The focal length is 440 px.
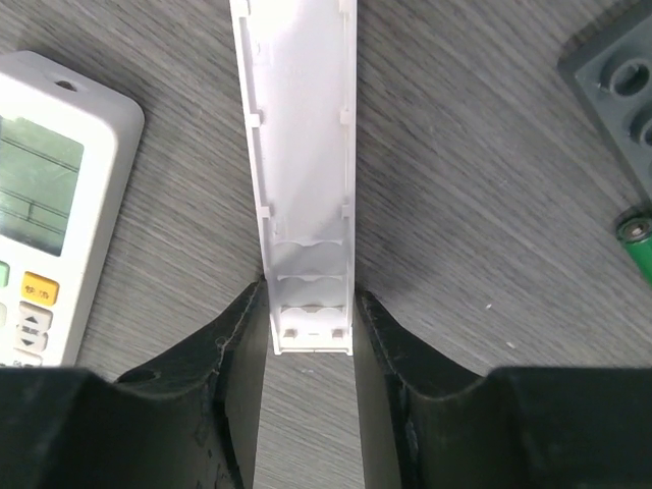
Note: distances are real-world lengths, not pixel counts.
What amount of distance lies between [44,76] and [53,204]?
0.031 metres

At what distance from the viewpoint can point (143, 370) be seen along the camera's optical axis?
0.075m

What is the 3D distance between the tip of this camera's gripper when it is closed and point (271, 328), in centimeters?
1.9

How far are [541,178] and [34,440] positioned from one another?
130 millimetres

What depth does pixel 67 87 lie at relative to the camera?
10.5 cm

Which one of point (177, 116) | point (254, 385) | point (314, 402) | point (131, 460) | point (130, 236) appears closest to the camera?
point (131, 460)

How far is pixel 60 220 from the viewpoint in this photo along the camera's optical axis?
11.6 centimetres

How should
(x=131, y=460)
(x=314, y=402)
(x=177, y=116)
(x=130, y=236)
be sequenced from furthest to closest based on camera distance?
1. (x=314, y=402)
2. (x=130, y=236)
3. (x=177, y=116)
4. (x=131, y=460)

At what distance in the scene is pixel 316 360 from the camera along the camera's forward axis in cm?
16.9

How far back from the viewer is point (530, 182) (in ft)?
0.415

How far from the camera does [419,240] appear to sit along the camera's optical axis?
0.138 metres

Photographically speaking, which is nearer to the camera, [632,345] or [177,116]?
[177,116]

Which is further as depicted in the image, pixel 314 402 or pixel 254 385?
pixel 314 402

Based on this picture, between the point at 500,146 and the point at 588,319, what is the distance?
0.076 m

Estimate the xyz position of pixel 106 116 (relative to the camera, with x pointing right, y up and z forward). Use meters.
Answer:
(-0.052, 0.030, 0.103)

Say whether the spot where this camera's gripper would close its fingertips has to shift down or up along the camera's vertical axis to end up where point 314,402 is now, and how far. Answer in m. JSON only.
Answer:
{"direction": "down", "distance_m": 0.049}

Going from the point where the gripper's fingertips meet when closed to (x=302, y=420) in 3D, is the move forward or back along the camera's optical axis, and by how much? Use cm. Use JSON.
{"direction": "forward", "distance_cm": 4.1}

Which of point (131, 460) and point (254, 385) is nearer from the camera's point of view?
point (131, 460)

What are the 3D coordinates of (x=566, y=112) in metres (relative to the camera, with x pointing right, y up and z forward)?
(0.063, 0.034, 0.115)

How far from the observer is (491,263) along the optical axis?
5.60 inches

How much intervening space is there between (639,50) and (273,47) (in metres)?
0.083

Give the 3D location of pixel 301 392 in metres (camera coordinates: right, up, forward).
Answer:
(-0.010, -0.061, 0.180)

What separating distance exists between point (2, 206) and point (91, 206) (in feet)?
0.079

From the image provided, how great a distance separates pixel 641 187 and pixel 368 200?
7.4cm

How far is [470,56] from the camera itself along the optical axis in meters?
0.109

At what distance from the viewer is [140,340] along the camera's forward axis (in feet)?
0.547

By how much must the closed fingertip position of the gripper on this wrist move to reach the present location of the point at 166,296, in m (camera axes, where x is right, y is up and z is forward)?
(-0.051, -0.001, 0.005)
